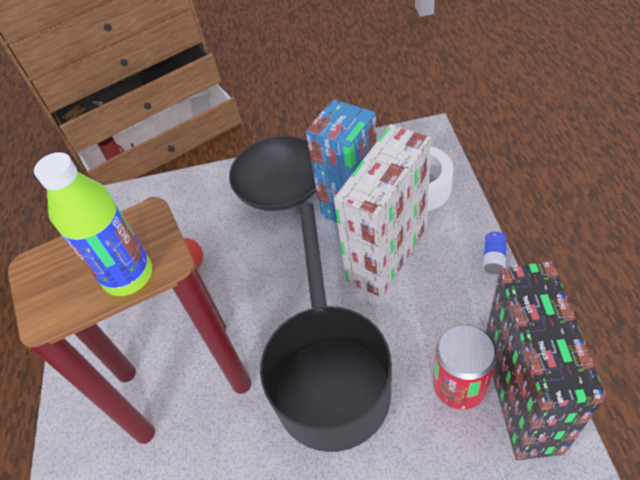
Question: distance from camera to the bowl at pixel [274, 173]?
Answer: Roughly 1083 millimeters.

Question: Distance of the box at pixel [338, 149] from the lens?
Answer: Roughly 843 millimeters.

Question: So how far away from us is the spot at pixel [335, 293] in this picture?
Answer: Roughly 915 millimeters.

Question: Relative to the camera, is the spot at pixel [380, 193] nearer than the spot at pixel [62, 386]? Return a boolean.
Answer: True

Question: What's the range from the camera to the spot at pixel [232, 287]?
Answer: Roughly 944 millimeters.

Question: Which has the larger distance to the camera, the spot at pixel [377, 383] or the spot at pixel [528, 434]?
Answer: The spot at pixel [377, 383].

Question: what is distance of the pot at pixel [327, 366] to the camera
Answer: Roughly 837 millimeters.

